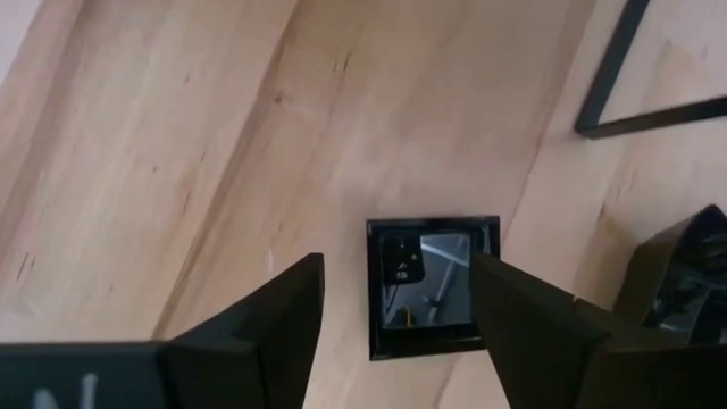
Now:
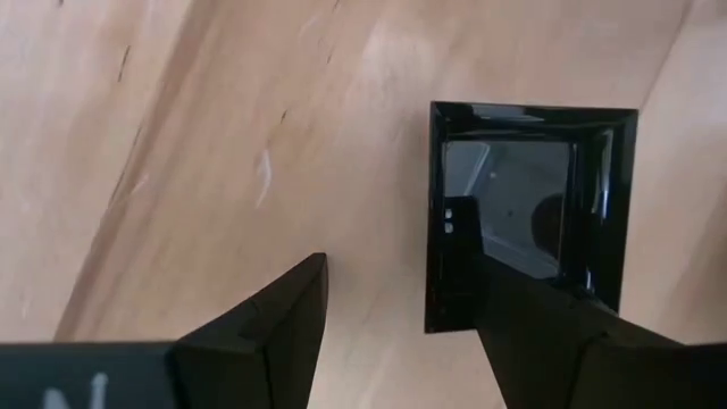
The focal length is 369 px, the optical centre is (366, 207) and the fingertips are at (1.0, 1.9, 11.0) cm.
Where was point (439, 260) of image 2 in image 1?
[375, 313]
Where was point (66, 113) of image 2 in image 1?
[153, 231]
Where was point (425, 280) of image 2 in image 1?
[369, 324]
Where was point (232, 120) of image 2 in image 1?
[249, 232]
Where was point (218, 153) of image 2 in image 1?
[241, 251]
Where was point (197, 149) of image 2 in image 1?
[228, 249]
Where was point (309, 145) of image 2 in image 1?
[296, 244]
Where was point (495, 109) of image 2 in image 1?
[407, 222]
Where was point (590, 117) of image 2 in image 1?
[471, 221]
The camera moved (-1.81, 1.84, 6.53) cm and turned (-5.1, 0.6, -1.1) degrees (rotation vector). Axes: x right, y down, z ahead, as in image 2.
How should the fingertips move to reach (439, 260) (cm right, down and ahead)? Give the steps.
Match in image 1: (375, 313)
Lens distortion: small
Without the rotation = (375, 313) rotated by (5.1, -0.6, 1.1) degrees = (369, 278)
Shift in x = 369 - 439 = -70 px
Pixels from centre = 369 - 366 = 3 px
Depth = (focal length * move right - pixels from centre * move ahead) / shift = (369 * (-1.81) - 3 * 6.53) / (-70) = (-667.89 - 19.59) / (-70) = -687.48 / (-70) = 9.8 cm
Right of the camera = (x - centre x) * depth / focal length = (439 - 366) * 9.8 / 369 = 1.9 cm
Down from the camera = (y - centre y) * depth / focal length = (260 - 207) * 9.8 / 369 = 1.4 cm
Offset = (right, down, depth) - fingertips = (1.9, 1.4, 9.8) - (1.0, 1.9, 11.0) = (0.9, -0.5, -1.2) cm
If I closed now, would that point be between the fingertips? yes
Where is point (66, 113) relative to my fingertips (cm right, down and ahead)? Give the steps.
Match in image 1: (153, 231)
Lens distortion: small
Without the rotation = (153, 231) rotated by (5.1, -0.6, 1.1) degrees = (148, 194)
Shift in x = 148 - 66 = 82 px
Pixels from centre = 148 - 366 = -218 px
Depth = (focal length * move right - pixels from centre * move ahead) / shift = (369 * (-1.81) - (-218) * 6.53) / 82 = (-667.89 - (-1423.54)) / 82 = 755.65 / 82 = 9.2 cm
Right of the camera ~ -7.6 cm
Down from the camera ~ -2.4 cm
Offset = (right, down, depth) - fingertips = (-7.6, -2.4, 9.2) - (1.0, 1.9, 11.0) = (-8.6, -4.3, -1.8) cm
If I closed now, would that point be between the fingertips? no
